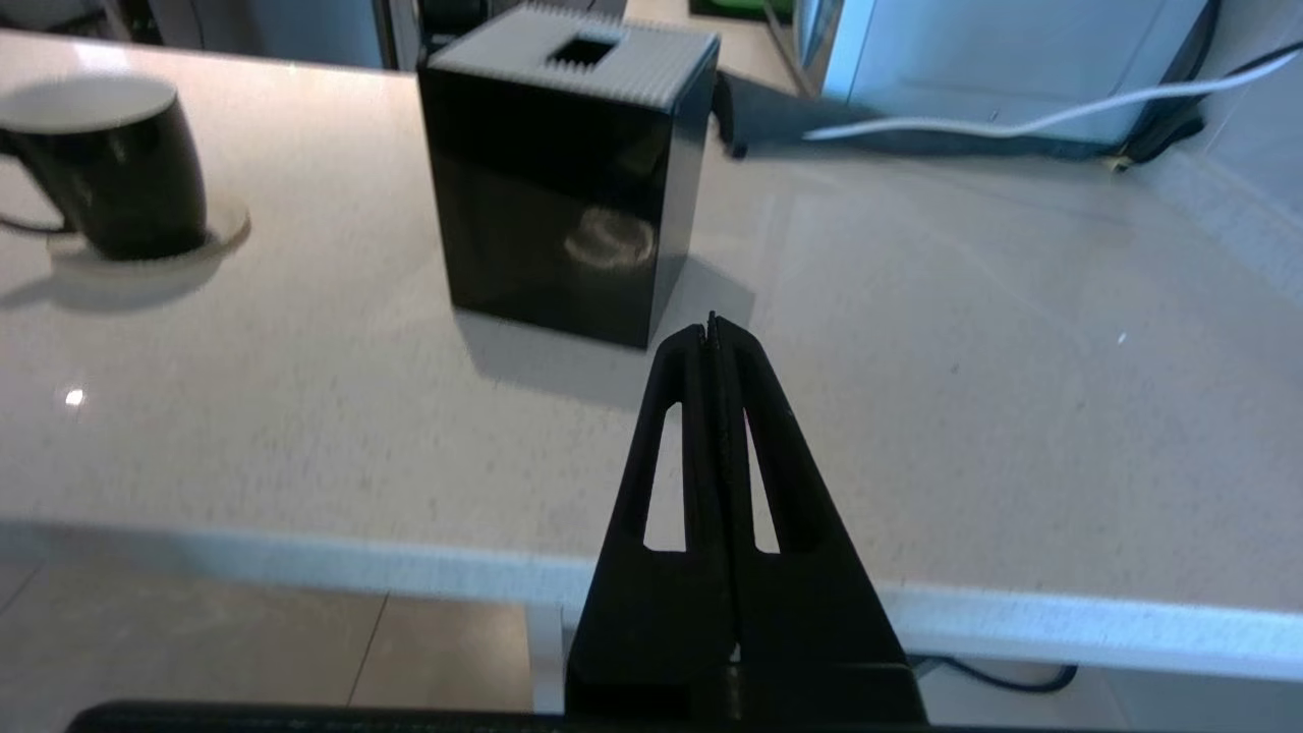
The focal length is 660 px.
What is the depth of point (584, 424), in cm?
34.4
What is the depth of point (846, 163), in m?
0.618
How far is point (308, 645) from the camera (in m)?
1.084
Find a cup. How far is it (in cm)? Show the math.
Pixel: (113, 168)
Opposite edges: (89, 73), (114, 260)
Apparent size = sqrt((114 - 89)^2 + (260 - 73)^2) = 189 px
Real size ≈ 11.6 cm
Depth = focal length * real size / apparent size = 660 * 11.6 / 189 = 40.5 cm
